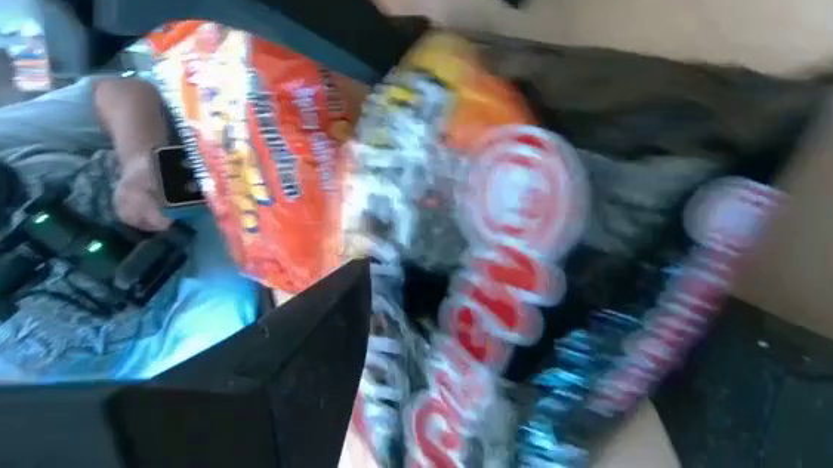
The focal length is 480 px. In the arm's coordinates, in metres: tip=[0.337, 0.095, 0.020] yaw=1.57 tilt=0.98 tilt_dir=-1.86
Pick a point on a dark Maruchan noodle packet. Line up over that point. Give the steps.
Dark Maruchan noodle packet: pixel (521, 196)
Spot straight below the gripper: (492, 279)
Offset right in the image ≈ 0.025 m
Offset up in the image ≈ 0.023 m
Image right, in the arm's axes = (cos(yaw), sin(yaw)) = (cos(1.57), sin(1.57)) = (0.001, 1.000)
Image up, in the arm's axes = (-sin(yaw), cos(yaw)) = (-1.000, 0.001)
Move = offset right × image right + offset up × image up = 0.025 × (0.001, 1.000) + 0.023 × (-1.000, 0.001) = (-0.023, 0.025) m
New position = tip + move = (0.337, 0.095) + (-0.023, 0.025) = (0.314, 0.120) m
Distance to move = √((-0.023)² + 0.025²) = 0.034 m
Lined up already (within 0.02 m)? 0.034 ≥ 0.02, so no
